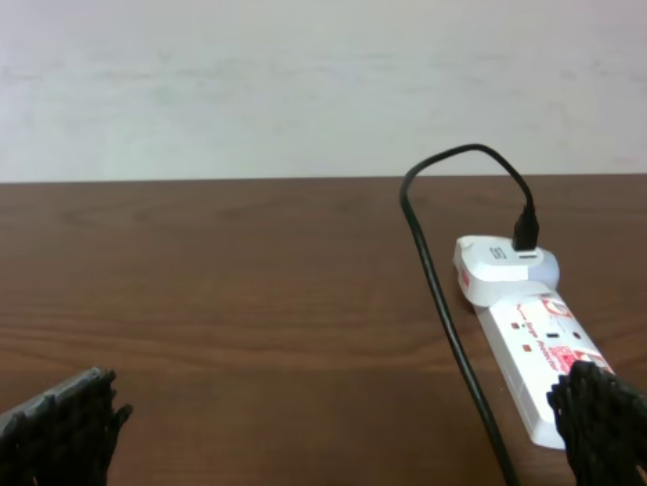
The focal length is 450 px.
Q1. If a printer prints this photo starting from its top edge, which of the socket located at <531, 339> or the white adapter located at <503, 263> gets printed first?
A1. The white adapter

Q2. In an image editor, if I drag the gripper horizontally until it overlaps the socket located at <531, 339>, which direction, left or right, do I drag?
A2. Right

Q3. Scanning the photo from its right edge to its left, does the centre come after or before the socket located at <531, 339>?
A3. After

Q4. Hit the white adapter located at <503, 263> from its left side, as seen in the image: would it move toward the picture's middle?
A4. No

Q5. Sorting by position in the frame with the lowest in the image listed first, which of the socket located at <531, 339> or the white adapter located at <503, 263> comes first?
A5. The socket

